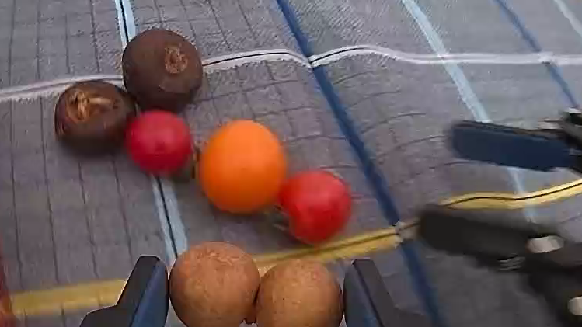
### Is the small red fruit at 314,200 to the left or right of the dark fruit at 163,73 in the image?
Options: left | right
right

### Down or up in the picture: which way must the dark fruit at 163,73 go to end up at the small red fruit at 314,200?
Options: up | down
down

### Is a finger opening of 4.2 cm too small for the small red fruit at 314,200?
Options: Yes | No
No

